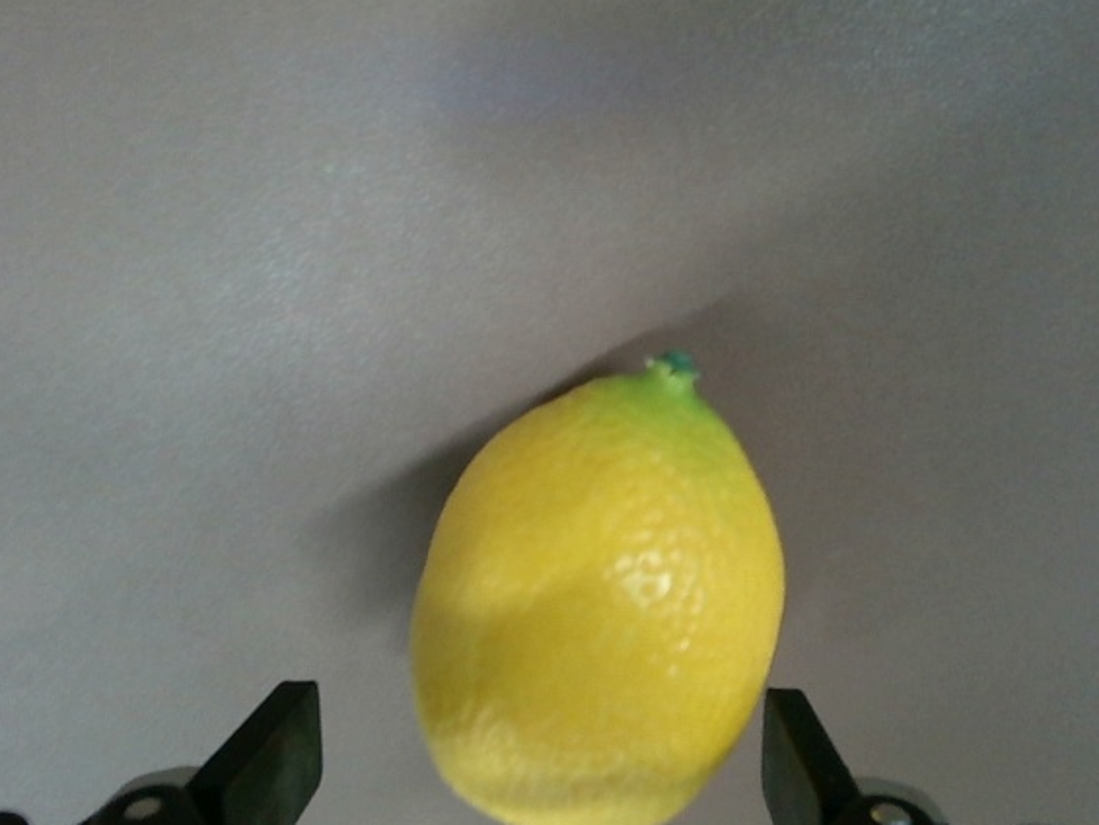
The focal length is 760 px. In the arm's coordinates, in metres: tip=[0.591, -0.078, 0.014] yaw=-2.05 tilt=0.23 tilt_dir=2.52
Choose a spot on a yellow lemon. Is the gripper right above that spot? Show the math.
Yellow lemon: at (600, 596)
Going straight down, the gripper lands at: (542, 725)
Gap right in the image: about 0.014 m
Gap up in the image: about 0.048 m
Image right, in the arm's axes = (cos(yaw), sin(yaw)) = (cos(-2.05), sin(-2.05)) = (-0.461, -0.887)
Image up, in the arm's axes = (-sin(yaw), cos(yaw)) = (0.887, -0.461)
Move = gap right * image right + gap up * image up = 0.014 * (-0.461, -0.887) + 0.048 * (0.887, -0.461) = (0.036, -0.035) m
New position = tip + move = (0.591, -0.078) + (0.036, -0.035) = (0.627, -0.113) m
Distance to move = sqrt(0.036^2 + (-0.035)^2) = 0.050 m
Lined up (within 0.02 m)? 0.050 >= 0.02, so no
